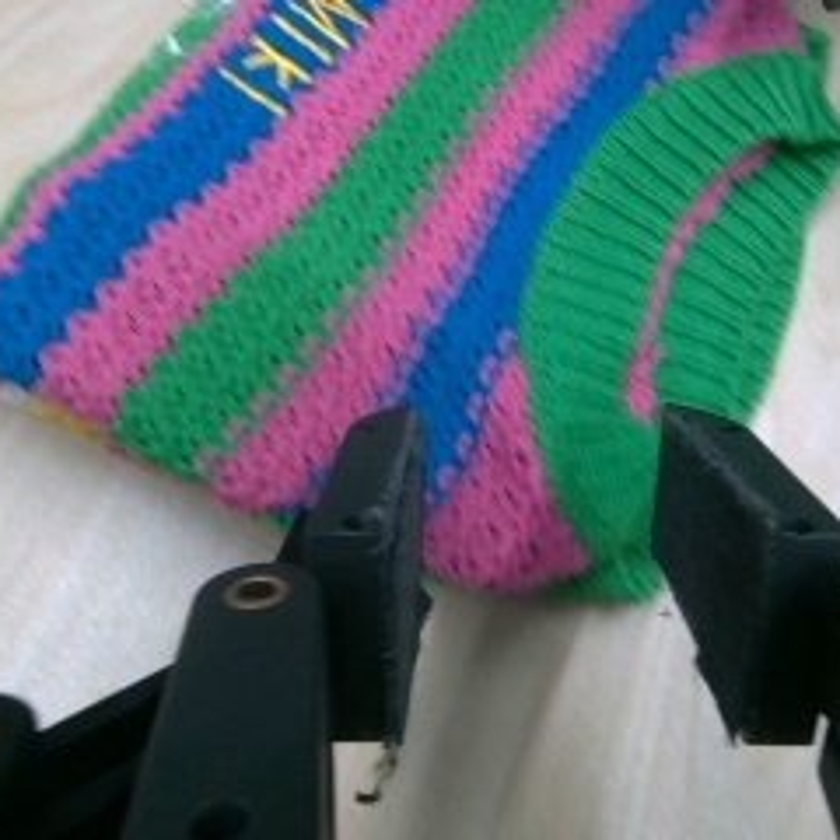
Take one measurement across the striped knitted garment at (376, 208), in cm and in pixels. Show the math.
Actual span: about 13.3 cm
Edge pixels: (101, 112), (775, 347)
Span in pixels = sqrt((775 - 101)^2 + (347 - 112)^2) = 714 px
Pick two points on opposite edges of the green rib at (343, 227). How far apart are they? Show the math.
Actual span: about 1.6 cm
Edge pixels: (318, 205), (384, 263)
Span in pixels = sqrt((384 - 318)^2 + (263 - 205)^2) = 88 px
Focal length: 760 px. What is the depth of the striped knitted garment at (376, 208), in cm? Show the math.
Depth = focal length * actual span / span in pixels = 760 * 13.3 / 714 = 14.2 cm
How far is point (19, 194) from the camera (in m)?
0.124
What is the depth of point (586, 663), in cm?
12.9
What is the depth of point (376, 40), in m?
0.150
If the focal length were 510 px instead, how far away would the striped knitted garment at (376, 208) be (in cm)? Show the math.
Depth = focal length * actual span / span in pixels = 510 * 13.3 / 714 = 9.5 cm
